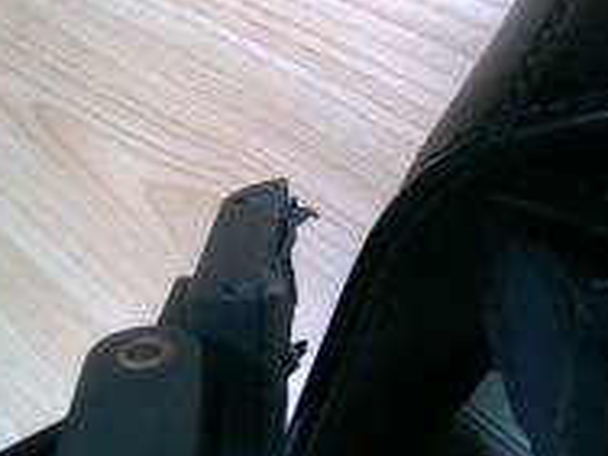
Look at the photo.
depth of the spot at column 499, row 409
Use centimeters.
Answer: Roughly 16.1 cm from the viewpoint.
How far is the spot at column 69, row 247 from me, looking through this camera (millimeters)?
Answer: 236 mm.
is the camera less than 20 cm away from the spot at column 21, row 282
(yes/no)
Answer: No.
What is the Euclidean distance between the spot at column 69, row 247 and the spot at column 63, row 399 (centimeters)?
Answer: ~5.1 cm
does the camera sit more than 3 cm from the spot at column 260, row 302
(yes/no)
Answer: Yes.
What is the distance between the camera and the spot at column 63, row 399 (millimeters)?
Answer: About 239 mm.
